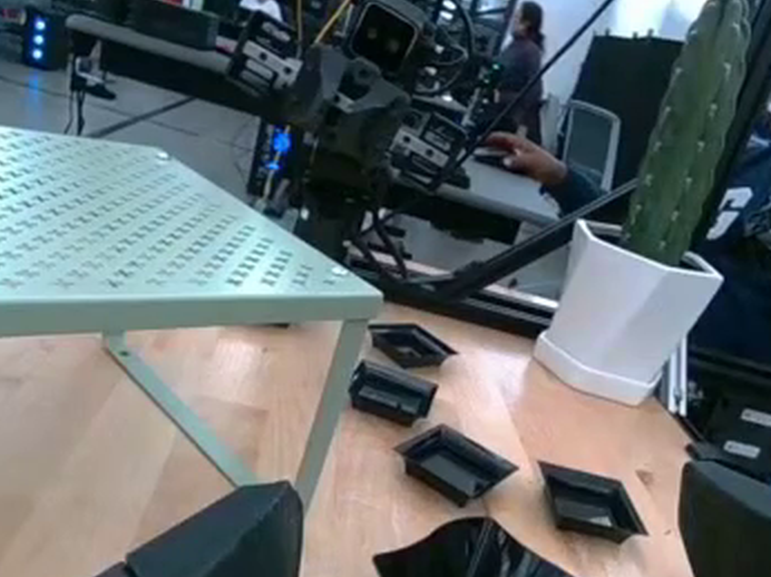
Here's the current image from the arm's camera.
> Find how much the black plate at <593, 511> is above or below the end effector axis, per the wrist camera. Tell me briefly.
A correction of 195 millimetres down.
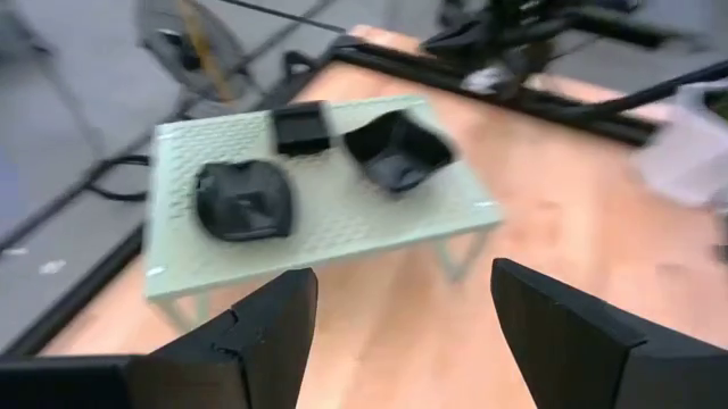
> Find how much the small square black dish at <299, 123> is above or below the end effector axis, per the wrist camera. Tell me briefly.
A correction of 8 millimetres up.
